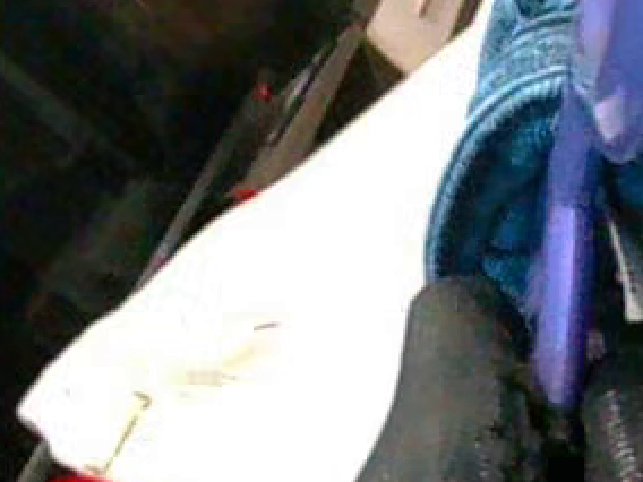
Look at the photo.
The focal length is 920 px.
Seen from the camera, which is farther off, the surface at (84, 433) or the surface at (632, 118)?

surface at (84, 433)

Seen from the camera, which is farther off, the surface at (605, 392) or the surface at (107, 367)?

surface at (107, 367)

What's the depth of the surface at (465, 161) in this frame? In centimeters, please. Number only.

9.3

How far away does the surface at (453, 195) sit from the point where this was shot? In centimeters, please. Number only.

9.5

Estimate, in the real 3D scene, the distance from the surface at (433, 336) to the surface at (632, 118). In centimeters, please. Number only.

2.7

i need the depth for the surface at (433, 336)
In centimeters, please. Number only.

7.7

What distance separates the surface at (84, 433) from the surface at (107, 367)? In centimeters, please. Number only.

4.2

